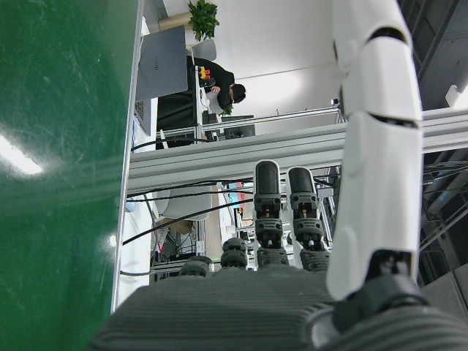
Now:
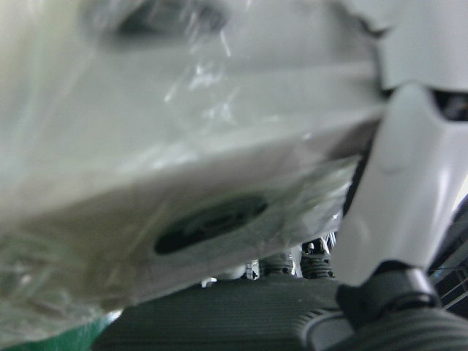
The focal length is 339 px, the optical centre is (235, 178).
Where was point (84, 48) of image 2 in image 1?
out of view
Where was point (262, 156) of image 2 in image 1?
out of view
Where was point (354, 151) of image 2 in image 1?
out of view
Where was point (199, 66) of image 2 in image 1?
out of view
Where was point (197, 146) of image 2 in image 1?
out of view
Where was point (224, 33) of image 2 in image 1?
out of view
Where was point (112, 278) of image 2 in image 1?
out of view
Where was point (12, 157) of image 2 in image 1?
out of view
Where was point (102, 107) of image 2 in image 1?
out of view
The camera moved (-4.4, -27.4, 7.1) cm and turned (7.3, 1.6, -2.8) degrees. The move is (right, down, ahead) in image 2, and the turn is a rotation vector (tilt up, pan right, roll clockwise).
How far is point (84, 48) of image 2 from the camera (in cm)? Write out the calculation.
Match in image 1: out of view, so can't triangulate
Depth ≈ 16.8 cm
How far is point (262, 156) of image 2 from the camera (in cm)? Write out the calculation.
Match in image 1: out of view, so can't triangulate
Depth ≈ 16.5 cm
